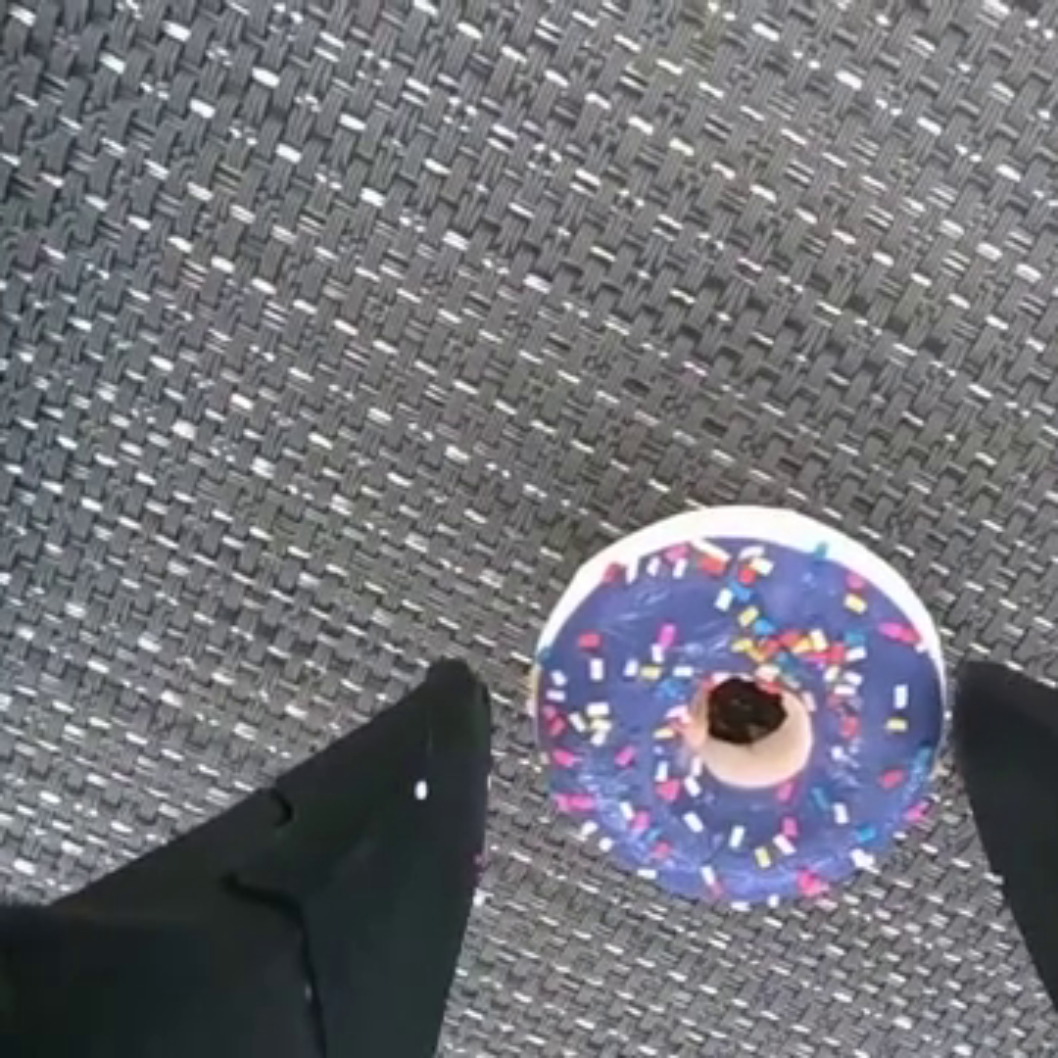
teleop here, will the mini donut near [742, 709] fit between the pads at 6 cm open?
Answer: yes
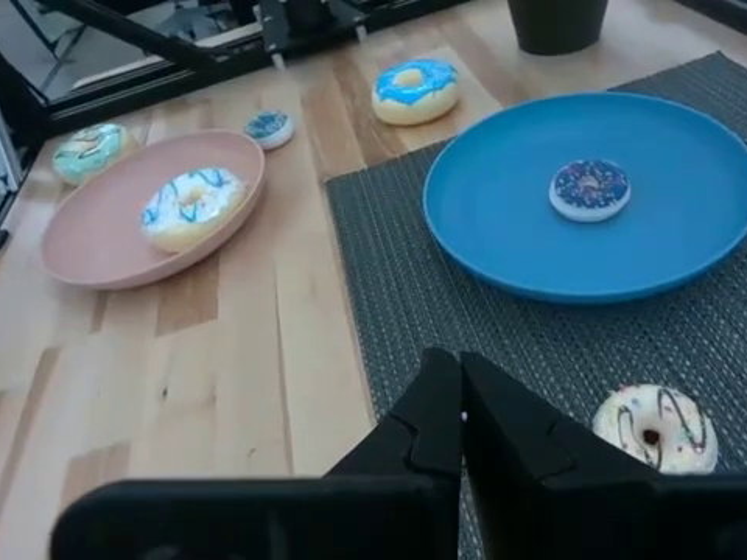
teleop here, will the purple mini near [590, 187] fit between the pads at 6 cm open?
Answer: yes
